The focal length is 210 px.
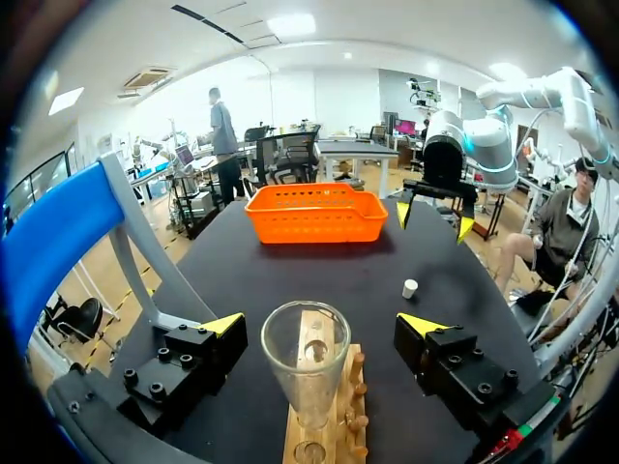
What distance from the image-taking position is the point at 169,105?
3469mm

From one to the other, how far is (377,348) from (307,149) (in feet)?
4.53

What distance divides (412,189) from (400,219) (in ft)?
0.21

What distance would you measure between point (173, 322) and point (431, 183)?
1.581 feet

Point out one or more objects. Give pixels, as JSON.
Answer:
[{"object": "clear glass test tube", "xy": [304, 372]}, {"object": "wooden rack", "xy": [343, 433]}]

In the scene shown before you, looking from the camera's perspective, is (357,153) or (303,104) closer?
(357,153)

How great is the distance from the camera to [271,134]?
375.7cm

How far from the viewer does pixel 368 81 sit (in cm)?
371.5

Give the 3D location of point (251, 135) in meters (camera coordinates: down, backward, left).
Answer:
(-1.156, -1.936, 0.728)

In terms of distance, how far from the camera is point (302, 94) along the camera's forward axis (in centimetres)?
389.9

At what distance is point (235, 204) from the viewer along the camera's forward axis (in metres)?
0.66

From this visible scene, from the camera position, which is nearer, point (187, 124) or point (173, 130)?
point (173, 130)

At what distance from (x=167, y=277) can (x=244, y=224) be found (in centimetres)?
36.8

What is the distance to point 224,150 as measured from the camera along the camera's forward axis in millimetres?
1931

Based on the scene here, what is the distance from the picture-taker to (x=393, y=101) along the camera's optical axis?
13.020ft

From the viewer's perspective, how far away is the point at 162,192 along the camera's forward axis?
143.29 inches

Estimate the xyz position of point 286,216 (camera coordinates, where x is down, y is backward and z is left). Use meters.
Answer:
(-0.050, -0.394, 0.062)

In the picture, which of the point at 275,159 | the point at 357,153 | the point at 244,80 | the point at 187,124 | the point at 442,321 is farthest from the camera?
the point at 187,124
